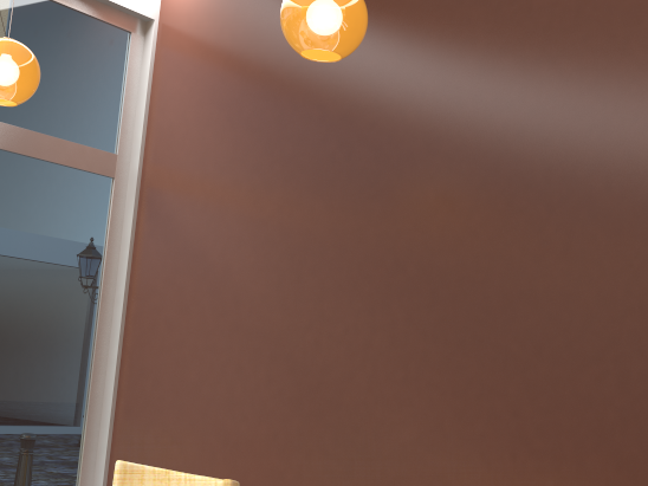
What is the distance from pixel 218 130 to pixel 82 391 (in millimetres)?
1692

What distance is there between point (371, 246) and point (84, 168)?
1.95m

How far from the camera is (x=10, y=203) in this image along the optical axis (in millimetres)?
5854

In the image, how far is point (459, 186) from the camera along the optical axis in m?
4.90

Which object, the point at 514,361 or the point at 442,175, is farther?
the point at 442,175

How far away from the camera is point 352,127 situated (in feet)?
17.8

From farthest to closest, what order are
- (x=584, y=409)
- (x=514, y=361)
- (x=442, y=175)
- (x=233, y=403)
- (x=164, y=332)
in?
(x=164, y=332)
(x=233, y=403)
(x=442, y=175)
(x=514, y=361)
(x=584, y=409)

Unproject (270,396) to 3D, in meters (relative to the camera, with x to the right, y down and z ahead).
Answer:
(-0.28, 0.80, 5.51)

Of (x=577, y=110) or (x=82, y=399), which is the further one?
(x=82, y=399)

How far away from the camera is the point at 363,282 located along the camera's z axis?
5216 millimetres

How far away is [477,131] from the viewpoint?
487cm

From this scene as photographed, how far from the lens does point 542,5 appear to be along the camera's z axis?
4706 millimetres

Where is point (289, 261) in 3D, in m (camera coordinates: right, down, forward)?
(-0.18, 0.10, 5.57)

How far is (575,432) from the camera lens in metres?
4.24

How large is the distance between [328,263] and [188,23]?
1.91m

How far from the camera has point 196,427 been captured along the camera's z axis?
5.82 m

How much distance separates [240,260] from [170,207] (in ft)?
2.23

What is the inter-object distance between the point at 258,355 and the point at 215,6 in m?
2.10

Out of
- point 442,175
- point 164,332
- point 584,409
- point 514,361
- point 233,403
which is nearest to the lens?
point 584,409

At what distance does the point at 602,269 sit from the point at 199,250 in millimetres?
2559

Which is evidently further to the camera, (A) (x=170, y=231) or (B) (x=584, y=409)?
(A) (x=170, y=231)

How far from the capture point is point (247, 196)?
230 inches

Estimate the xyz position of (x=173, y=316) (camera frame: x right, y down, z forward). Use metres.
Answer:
(-0.85, 0.42, 6.07)
